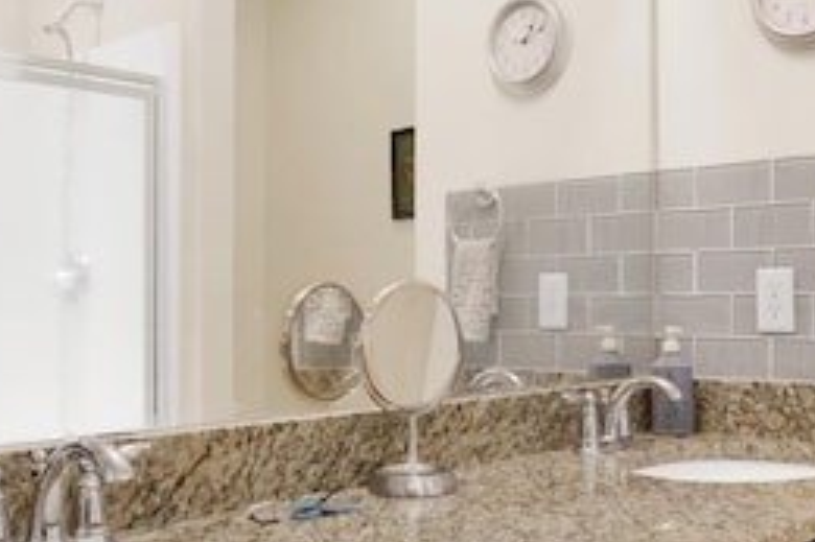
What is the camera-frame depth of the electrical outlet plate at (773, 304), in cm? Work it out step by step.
Edges: (774, 266), (776, 334)
Physical size parallel to the image plane ~ 12.7 cm
Size in pixels = sqrt((776 - 774)**2 + (334 - 266)**2) = 68 px
Focal length ~ 1050 px
Distance from the camera = focal length * physical size / size in pixels = 1050 * 12.7 / 68 = 196.1 cm
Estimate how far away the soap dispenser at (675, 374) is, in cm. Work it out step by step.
Edges: (673, 326), (673, 436)
Physical size parallel to the image plane ~ 21.3 cm
Size in pixels = 436 - 326 = 110 px
Distance from the camera = focal length * physical size / size in pixels = 1050 * 21.3 / 110 = 203.3 cm
